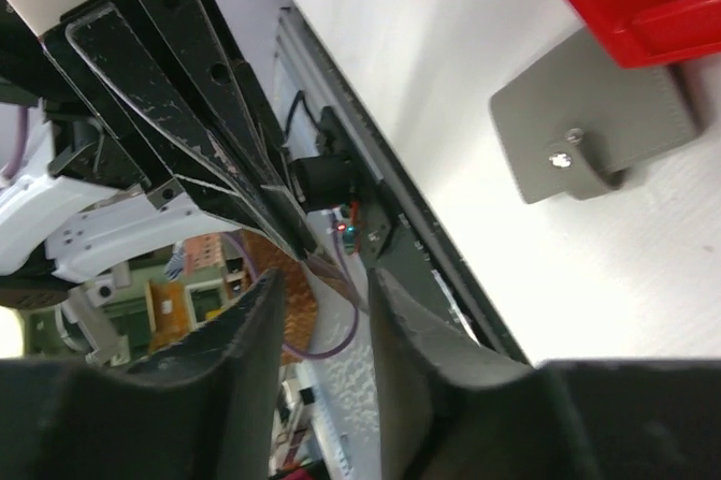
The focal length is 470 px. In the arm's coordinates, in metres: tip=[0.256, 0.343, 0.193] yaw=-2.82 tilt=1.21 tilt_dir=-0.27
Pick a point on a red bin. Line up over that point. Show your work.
Red bin: pixel (668, 13)
Spot straight below the gripper: (678, 204)
Error right in the picture: about 0.004 m
Error up in the picture: about 0.083 m
Picture right, in the arm's axes = (cos(yaw), sin(yaw)) = (cos(-2.82), sin(-2.82)) = (-0.949, -0.316)
Picture up, in the arm's axes = (-sin(yaw), cos(yaw)) = (0.316, -0.949)
Move = error right * picture right + error up * picture up = 0.004 * (-0.949, -0.316) + 0.083 * (0.316, -0.949) = (0.022, -0.080) m
New position = tip + move = (0.256, 0.343) + (0.022, -0.080) = (0.278, 0.263) m
Distance to move = sqrt(0.022^2 + (-0.080)^2) = 0.083 m
Lined up already (within 0.02 m)? 0.083 >= 0.02, so no
